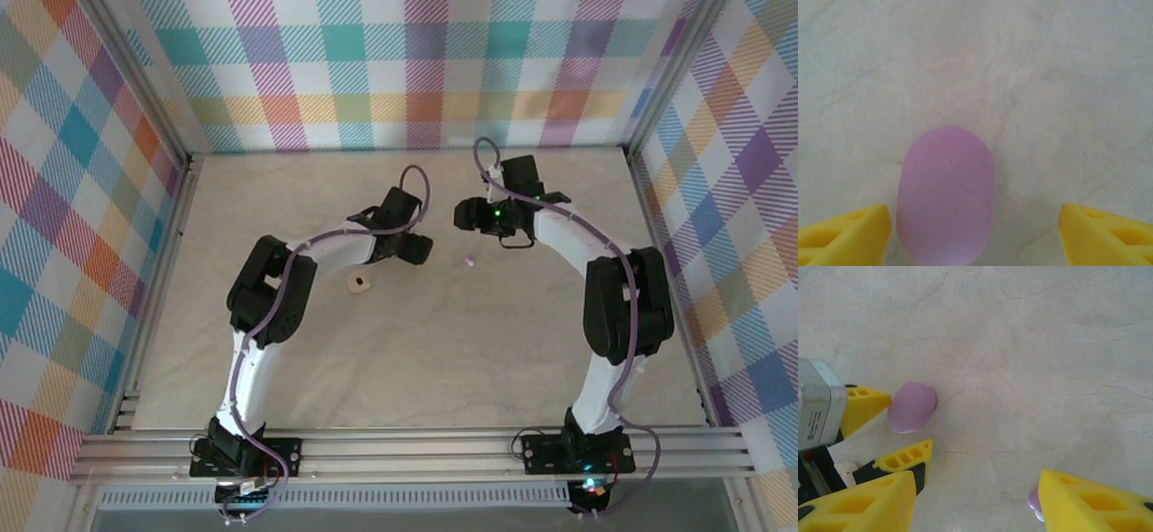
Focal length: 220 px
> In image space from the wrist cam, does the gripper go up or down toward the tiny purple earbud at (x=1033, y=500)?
Down
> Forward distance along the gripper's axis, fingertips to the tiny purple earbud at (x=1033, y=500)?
5.0 centimeters
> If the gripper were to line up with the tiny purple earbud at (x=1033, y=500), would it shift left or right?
Right
